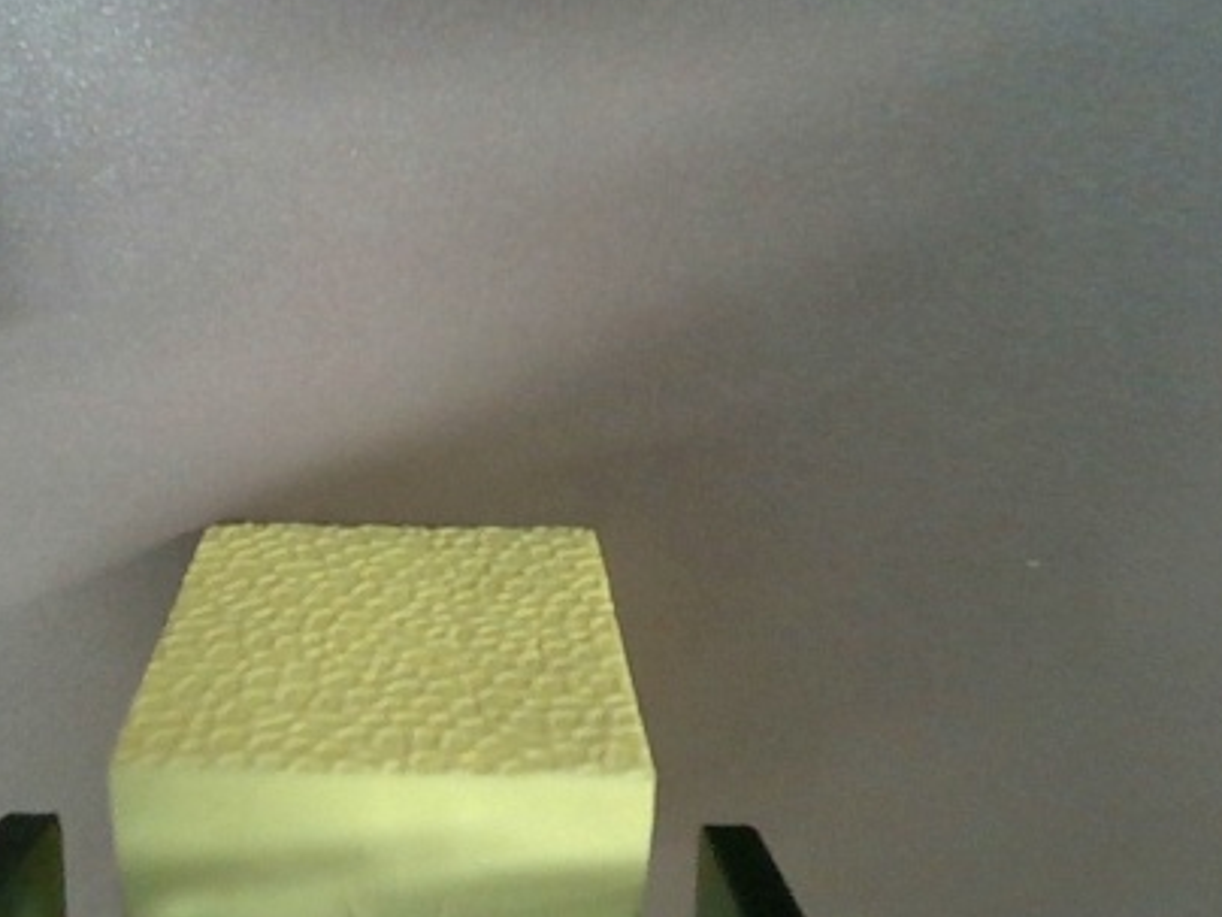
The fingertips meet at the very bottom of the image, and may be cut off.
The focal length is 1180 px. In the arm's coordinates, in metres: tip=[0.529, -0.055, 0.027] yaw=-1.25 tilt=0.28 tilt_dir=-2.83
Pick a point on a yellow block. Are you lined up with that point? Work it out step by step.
Yellow block: at (382, 879)
Spot straight below the gripper: (380, 892)
Gap right in the image ≈ 0.003 m
Gap up in the image ≈ 0.024 m
Image right, in the arm's axes = (cos(yaw), sin(yaw)) = (cos(-1.25), sin(-1.25)) = (0.315, -0.949)
Image up, in the arm's axes = (-sin(yaw), cos(yaw)) = (0.949, 0.315)
Move = gap right · image right + gap up · image up = 0.003 · (0.315, -0.949) + 0.024 · (0.949, 0.315) = (0.024, 0.005) m
New position = tip + move = (0.529, -0.055) + (0.024, 0.005) = (0.553, -0.050) m
Distance to move = √(0.024² + 0.005²) = 0.025 m
Lined up (within 0.02 m)? 0.025 ≥ 0.02, so no
